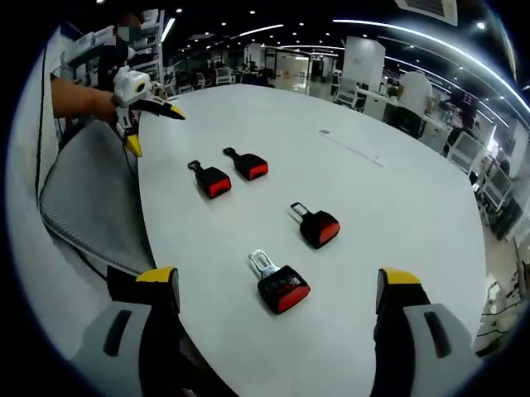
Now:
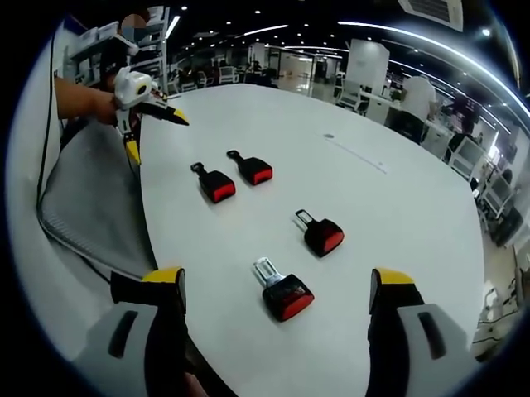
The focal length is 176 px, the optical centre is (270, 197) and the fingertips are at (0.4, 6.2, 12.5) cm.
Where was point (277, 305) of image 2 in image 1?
[273, 297]
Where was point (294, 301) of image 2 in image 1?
[289, 292]
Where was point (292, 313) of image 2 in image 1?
[288, 306]
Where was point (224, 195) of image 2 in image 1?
[220, 191]
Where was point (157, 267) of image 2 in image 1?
[154, 261]
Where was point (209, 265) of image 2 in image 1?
[204, 259]
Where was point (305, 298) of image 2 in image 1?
[301, 289]
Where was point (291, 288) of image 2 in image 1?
[286, 279]
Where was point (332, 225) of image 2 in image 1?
[328, 216]
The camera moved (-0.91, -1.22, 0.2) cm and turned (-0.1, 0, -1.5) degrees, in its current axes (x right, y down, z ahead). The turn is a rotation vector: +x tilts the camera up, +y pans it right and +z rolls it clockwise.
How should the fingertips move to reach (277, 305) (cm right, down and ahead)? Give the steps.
Same point in image 1: (273, 297)
Lens distortion: too large to triangulate
Depth ≈ 17.4 cm
Right of the camera ≈ 0.9 cm
Down from the camera ≈ 12.4 cm
Offset = (right, down, depth) − fingertips = (0.9, 12.4, 17.4) − (0.4, 6.2, 12.5) = (0.5, 6.2, 4.9) cm
Is that point where the fingertips would close? no
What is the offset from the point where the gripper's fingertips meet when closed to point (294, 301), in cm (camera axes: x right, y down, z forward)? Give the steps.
Same point in image 1: (289, 292)
Lens distortion: too large to triangulate
Depth ≈ 17.8 cm
Right of the camera ≈ 2.8 cm
Down from the camera ≈ 12.2 cm
Offset = (right, down, depth) − fingertips = (2.8, 12.2, 17.8) − (0.4, 6.2, 12.5) = (2.4, 6.0, 5.3) cm
Is that point where the fingertips would close? no
